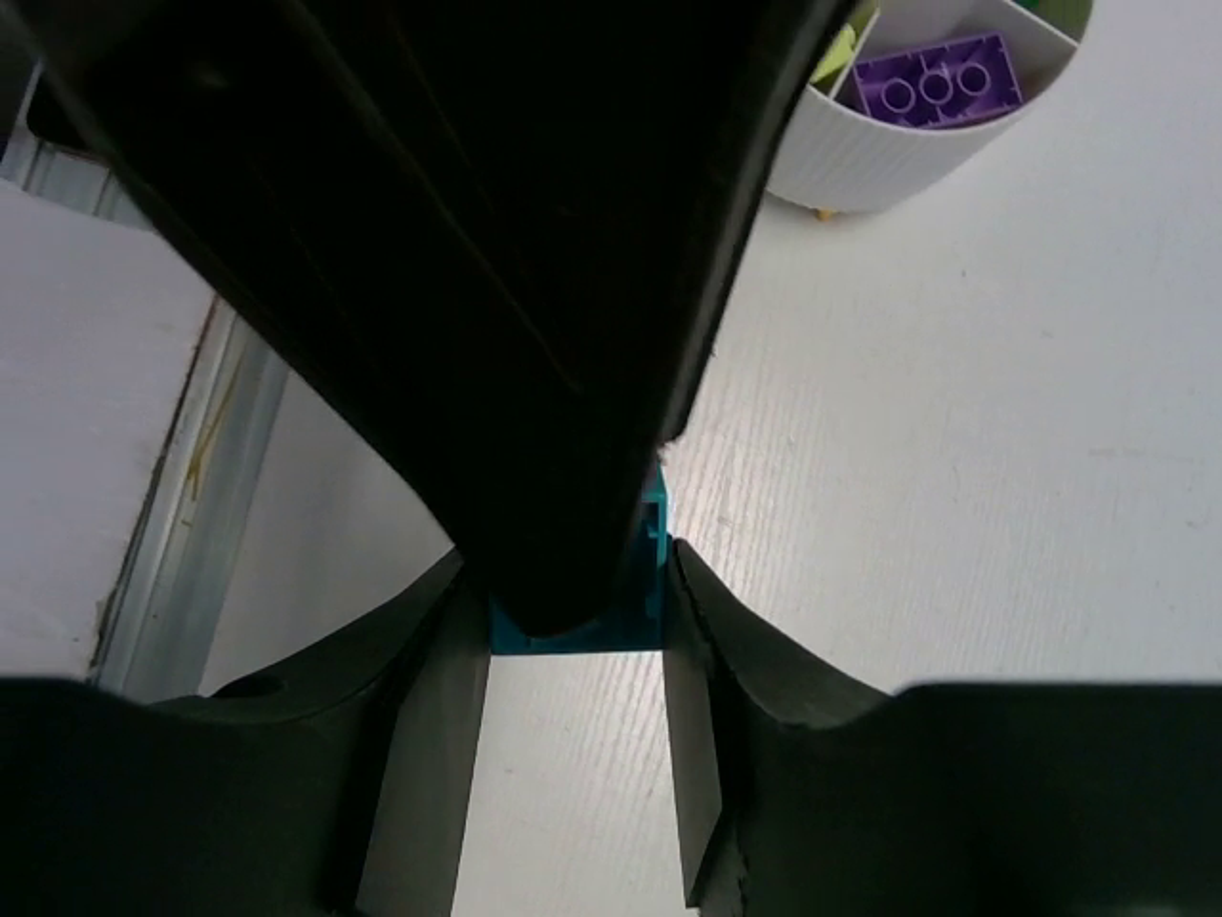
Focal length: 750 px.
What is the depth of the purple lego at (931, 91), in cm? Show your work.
Physical size: about 3.2 cm
Edges: (922, 48), (940, 128)
Size in the image = sqrt((940 - 922)^2 + (128 - 48)^2) = 82 px
Depth = focal length * physical size / size in the image = 750 * 3.2 / 82 = 29.3 cm
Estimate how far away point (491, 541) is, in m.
0.097
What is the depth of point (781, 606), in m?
0.343
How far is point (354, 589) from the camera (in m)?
0.321
